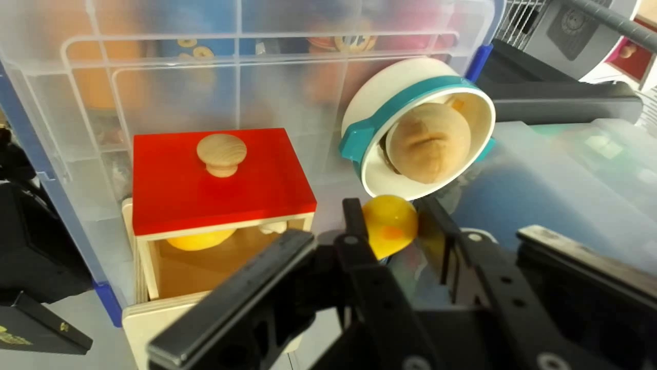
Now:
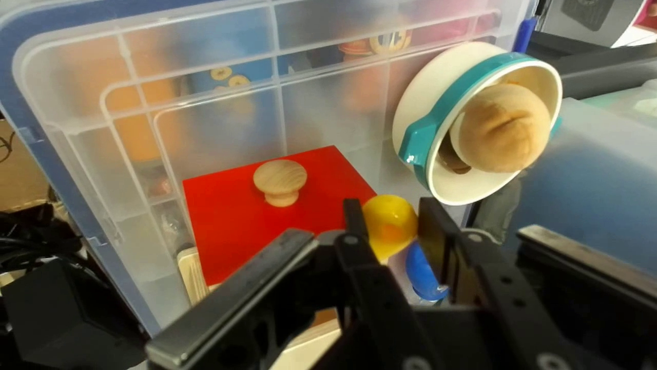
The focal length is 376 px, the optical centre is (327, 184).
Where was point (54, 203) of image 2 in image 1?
[11, 130]
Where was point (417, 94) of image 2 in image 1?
[367, 96]
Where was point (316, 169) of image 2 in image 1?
[259, 148]
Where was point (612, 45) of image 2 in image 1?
[580, 77]
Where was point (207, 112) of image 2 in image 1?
[165, 77]
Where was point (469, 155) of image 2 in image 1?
[395, 162]
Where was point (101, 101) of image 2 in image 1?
[62, 50]
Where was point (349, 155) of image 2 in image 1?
[300, 139]
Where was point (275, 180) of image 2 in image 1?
[216, 153]
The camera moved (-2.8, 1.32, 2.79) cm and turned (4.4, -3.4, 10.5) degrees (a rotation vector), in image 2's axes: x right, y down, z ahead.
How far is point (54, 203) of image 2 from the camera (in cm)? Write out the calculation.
Same point in image 1: (11, 130)
Lens distortion: small
Corrected for the turn = (11, 130) rotated by (-4.4, 3.4, -10.5) degrees = (46, 214)
Shift in y = 214 - 203 = 11 px
Pixels from centre = 214 - 184 = 30 px
Depth = (focal length · move down - pixels from centre · move ahead) / shift = (376 · 1.32 - 30 · 2.79) / 11 = (496.32 - 83.7) / 11 = 412.62 / 11 = 37.5 cm
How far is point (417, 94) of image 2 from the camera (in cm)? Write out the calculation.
Same point in image 1: (367, 96)
Lens distortion: small
Corrected for the turn = (367, 96) rotated by (-4.4, 3.4, -10.5) degrees = (375, 118)
Shift in x = 375 - 417 = -42 px
Pixels from centre = 375 - 327 = 48 px
Depth = (focal length · move right - pixels from centre · move ahead) / shift = (376 · (-2.8) - 48 · 2.79) / (-42) = (-1052.8 - 133.92) / (-42) = -1186.72 / (-42) = 28.3 cm
